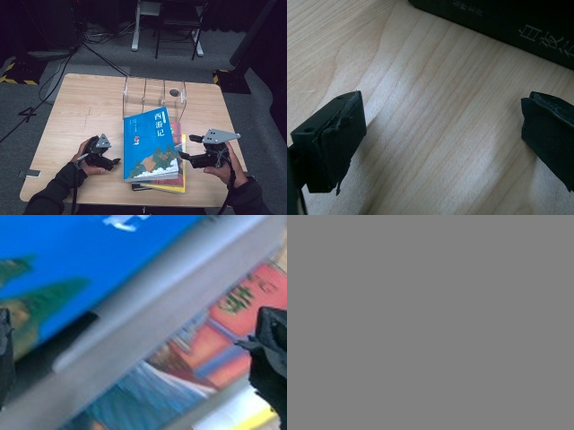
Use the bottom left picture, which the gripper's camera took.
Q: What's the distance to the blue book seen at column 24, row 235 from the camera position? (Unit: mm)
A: 177 mm, roughly.
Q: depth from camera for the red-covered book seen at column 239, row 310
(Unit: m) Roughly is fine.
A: It's about 0.19 m away.
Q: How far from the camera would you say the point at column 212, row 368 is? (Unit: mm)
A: Roughly 172 mm.
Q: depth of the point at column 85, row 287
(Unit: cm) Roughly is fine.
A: The camera is 14 cm from the point at column 85, row 287.
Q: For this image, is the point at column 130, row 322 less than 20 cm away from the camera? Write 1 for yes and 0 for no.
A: 1
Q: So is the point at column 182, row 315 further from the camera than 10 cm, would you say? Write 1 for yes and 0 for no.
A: 1
